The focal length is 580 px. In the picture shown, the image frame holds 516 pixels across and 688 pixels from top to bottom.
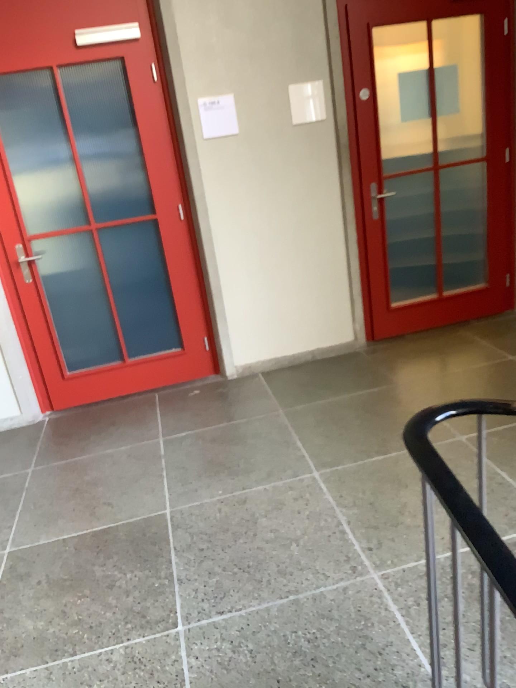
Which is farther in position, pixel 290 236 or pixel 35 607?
pixel 290 236

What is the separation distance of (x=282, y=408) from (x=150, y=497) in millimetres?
967

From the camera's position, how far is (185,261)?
3.65m

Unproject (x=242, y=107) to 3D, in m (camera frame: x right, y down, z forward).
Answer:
(-0.10, -1.36, 3.36)

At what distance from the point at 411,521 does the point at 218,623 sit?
838mm

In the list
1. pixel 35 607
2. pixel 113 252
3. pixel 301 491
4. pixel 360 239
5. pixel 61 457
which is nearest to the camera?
pixel 35 607

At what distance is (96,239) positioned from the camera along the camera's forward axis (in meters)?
3.48

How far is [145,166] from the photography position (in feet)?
11.2

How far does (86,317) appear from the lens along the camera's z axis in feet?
11.8

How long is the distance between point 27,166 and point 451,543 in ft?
9.98

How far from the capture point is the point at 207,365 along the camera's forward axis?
388cm

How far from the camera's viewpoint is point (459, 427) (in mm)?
2709

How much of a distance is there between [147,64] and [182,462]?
7.18ft

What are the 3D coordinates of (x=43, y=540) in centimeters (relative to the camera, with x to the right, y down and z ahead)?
(-92, 85, 248)

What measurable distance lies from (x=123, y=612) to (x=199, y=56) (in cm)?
281

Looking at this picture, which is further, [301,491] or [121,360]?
[121,360]

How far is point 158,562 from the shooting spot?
2244mm

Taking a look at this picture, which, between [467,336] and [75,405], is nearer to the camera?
[75,405]

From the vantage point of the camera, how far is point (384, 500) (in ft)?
7.89

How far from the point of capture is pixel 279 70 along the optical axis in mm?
3348

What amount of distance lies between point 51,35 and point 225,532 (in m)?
2.72

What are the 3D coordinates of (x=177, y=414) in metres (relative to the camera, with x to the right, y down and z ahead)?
(-0.48, 0.43, 3.44)

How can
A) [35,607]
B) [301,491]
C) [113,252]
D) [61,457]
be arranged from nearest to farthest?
1. [35,607]
2. [301,491]
3. [61,457]
4. [113,252]
